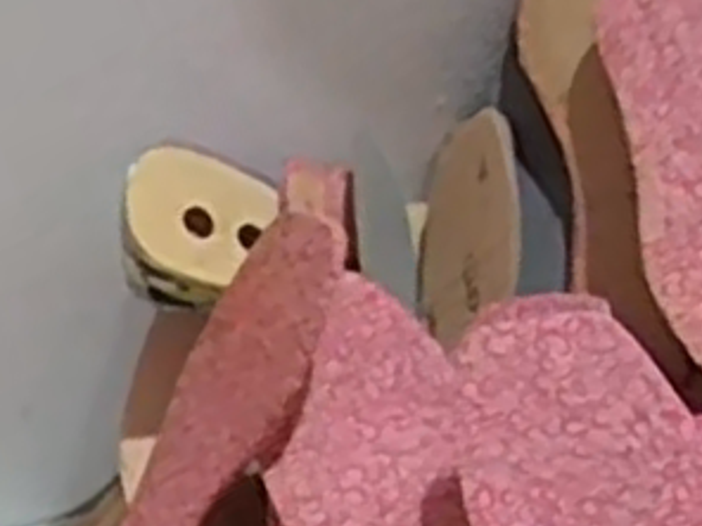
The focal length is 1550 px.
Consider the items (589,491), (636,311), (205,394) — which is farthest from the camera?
(205,394)

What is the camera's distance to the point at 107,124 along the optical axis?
68.8cm

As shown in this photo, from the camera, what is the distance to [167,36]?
680mm

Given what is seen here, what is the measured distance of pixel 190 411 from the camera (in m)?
0.667

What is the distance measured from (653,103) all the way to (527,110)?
101mm

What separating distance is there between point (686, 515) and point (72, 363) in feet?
1.154

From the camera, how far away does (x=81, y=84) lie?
2.205 ft

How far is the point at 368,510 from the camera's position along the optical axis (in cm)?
60.0

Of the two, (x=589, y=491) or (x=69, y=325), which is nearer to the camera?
(x=589, y=491)

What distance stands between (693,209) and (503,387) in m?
0.110

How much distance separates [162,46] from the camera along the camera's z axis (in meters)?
0.681

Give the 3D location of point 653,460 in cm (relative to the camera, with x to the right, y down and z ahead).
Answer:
(10.4, 6.8, 52.7)

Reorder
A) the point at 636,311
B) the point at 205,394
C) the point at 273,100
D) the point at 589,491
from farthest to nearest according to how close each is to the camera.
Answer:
the point at 273,100
the point at 205,394
the point at 636,311
the point at 589,491

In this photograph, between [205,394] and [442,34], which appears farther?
[442,34]

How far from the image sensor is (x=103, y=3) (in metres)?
0.658

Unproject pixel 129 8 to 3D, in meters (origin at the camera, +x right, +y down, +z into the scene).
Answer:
(-0.094, -0.108, 0.664)

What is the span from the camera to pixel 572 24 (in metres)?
0.702

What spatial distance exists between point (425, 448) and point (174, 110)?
0.203 m

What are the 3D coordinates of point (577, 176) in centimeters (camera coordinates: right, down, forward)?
(10.0, -3.8, 68.1)

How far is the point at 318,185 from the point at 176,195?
0.250ft

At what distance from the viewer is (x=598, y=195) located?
654 mm

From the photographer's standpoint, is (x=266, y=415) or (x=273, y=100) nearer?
(x=266, y=415)

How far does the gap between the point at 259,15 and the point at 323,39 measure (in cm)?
3.8
